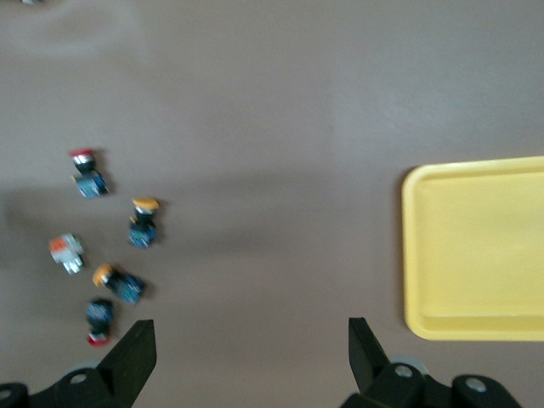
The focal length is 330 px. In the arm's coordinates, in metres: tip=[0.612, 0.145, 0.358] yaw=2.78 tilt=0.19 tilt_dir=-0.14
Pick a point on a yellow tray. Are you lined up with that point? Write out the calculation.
Yellow tray: at (476, 246)
Spot straight below the gripper: (306, 207)
Offset right in the image ≈ 0.252 m
Offset up in the image ≈ -0.056 m
Image right, in the arm's axes = (cos(yaw), sin(yaw)) = (cos(2.78), sin(2.78)) = (-0.935, 0.354)
Image up, in the arm's axes = (-sin(yaw), cos(yaw)) = (-0.354, -0.935)
Move = offset right × image right + offset up × image up = 0.252 × (-0.935, 0.354) + (-0.056) × (-0.354, -0.935) = (-0.216, 0.142) m
New position = tip + move = (0.612, 0.145) + (-0.216, 0.142) = (0.396, 0.287) m
Length of the move = √((-0.216)² + 0.142²) = 0.258 m
Lined up (within 0.02 m)? 0.258 ≥ 0.02, so no
